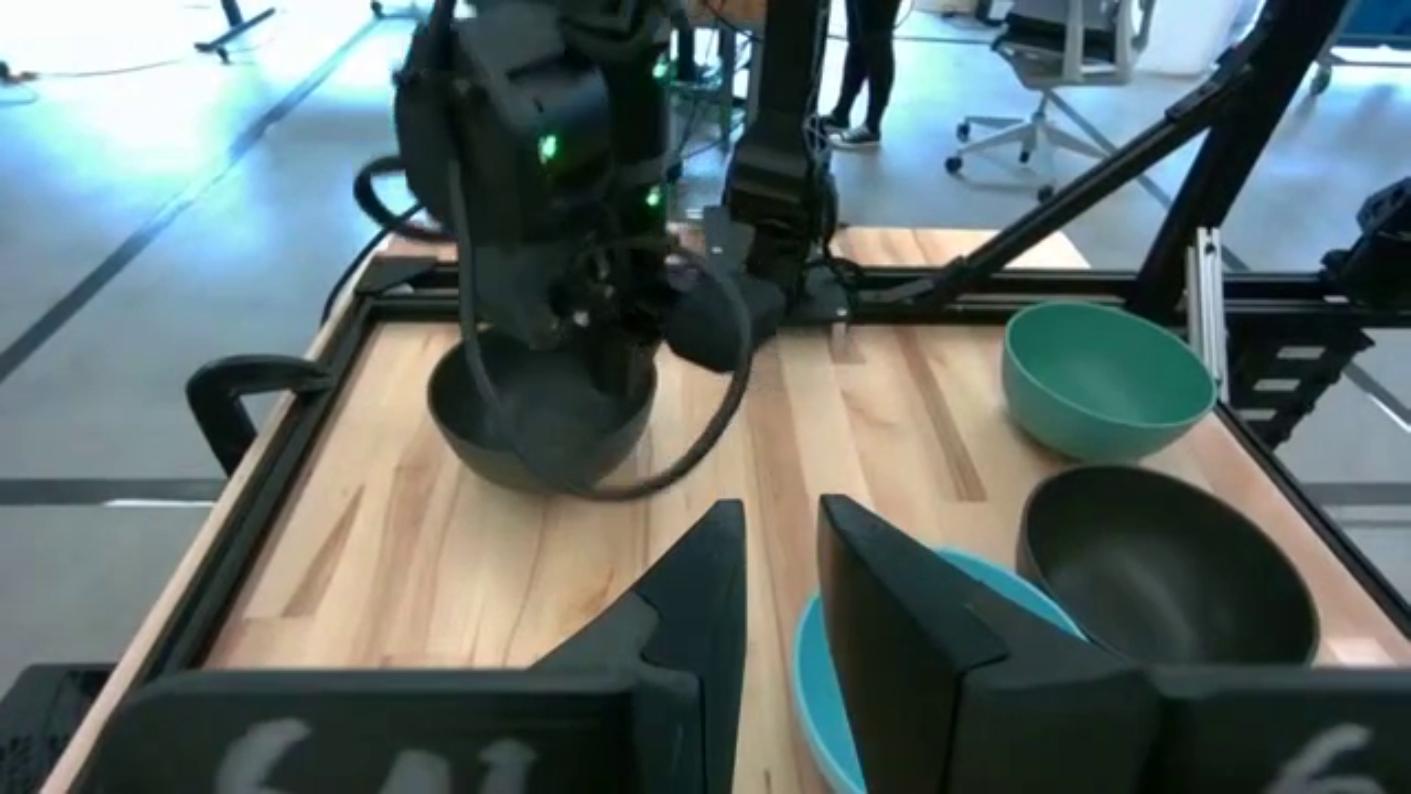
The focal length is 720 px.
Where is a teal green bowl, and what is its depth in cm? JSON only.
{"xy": [1110, 387], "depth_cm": 58.9}
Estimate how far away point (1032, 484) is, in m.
0.533
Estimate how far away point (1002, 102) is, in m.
3.543
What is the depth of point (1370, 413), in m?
1.925
